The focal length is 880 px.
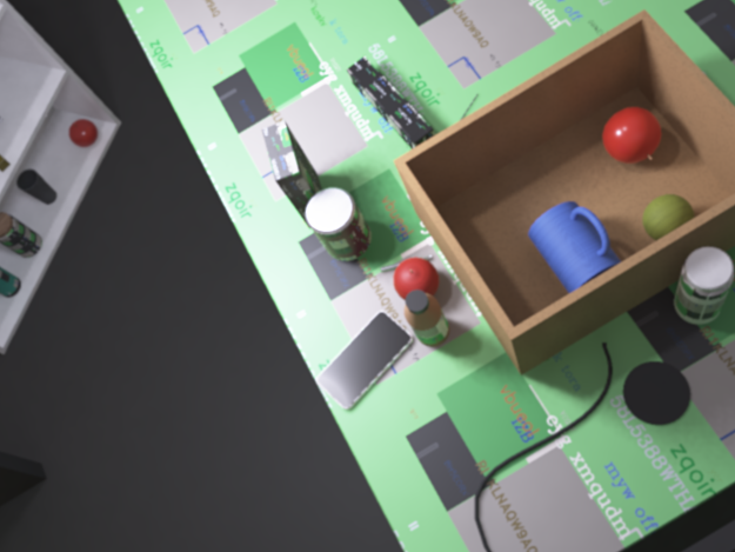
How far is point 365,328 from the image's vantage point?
4.227 feet

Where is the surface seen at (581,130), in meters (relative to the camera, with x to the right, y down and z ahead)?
(0.325, -0.222, 1.327)

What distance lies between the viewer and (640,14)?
46.60 inches

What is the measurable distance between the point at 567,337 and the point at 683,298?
15.7 centimetres

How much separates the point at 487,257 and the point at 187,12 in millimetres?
745

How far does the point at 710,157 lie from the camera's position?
1227 millimetres

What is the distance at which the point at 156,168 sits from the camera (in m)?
2.524

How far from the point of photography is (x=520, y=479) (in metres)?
1.170

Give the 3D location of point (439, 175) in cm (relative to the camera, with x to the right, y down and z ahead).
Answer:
(10.3, -14.4, 126.2)

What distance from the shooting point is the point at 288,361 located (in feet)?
7.273

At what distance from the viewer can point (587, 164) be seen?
1.305 meters

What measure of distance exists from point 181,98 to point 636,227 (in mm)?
799

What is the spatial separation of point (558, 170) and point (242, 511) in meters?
1.219

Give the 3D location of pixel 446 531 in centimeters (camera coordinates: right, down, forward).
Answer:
(10.4, 33.7, 116.9)

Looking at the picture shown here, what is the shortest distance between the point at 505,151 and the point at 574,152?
0.360ft

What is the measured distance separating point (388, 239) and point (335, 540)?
3.161 ft

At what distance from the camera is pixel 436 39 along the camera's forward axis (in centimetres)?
145.1

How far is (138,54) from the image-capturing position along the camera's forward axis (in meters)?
2.695
